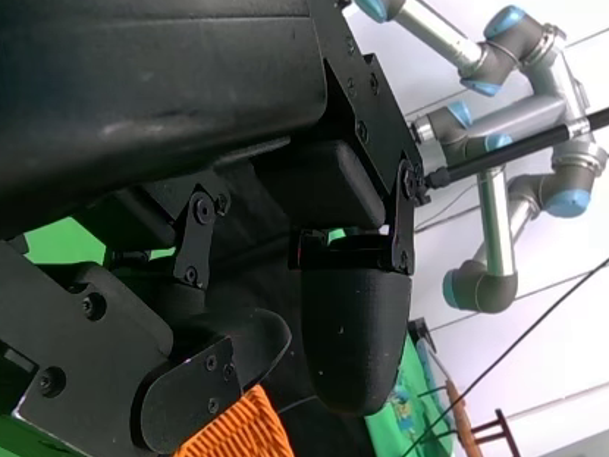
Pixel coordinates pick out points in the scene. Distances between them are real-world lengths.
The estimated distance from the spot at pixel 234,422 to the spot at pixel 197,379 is 0.34 m.
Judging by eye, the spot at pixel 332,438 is 0.87 m from the camera.
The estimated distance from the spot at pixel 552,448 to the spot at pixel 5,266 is 2.15 m.
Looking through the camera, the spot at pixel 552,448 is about 1.87 m away.
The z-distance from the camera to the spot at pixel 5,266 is 0.06 m.
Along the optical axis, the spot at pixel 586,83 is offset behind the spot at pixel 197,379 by 1.63 m.
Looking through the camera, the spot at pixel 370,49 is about 1.84 m away.
